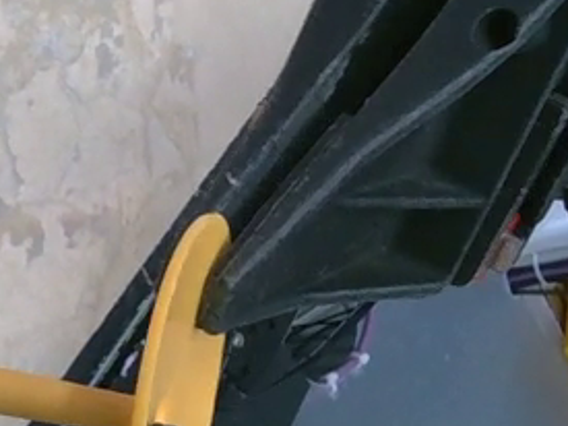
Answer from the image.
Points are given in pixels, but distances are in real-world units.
The direct distance between point <310, 367> and point <284, 114> works out to 41.9 centimetres.
As far as I can tell, point <298, 274> is 18.3 centimetres from the camera.
As far as I can tell, point <310, 367> is 58.1 centimetres from the camera.
Measured from the camera, the farther of point <100, 50> and point <354, 396> is point <354, 396>.
The real-world distance between point <354, 396> and point <100, 276> is approximately 23.1 centimetres.
The range from the camera to point <166, 9> is 55.6 centimetres.
